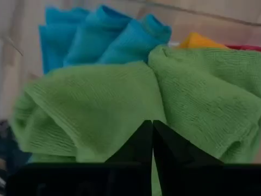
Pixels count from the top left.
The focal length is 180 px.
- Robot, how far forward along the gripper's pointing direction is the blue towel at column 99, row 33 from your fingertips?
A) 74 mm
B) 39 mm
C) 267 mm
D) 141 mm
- A)
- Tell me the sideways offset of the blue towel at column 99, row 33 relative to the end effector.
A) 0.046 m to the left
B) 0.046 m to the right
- A)
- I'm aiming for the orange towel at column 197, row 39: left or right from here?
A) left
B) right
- B)
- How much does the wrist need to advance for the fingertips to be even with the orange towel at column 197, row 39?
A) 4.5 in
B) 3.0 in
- B)
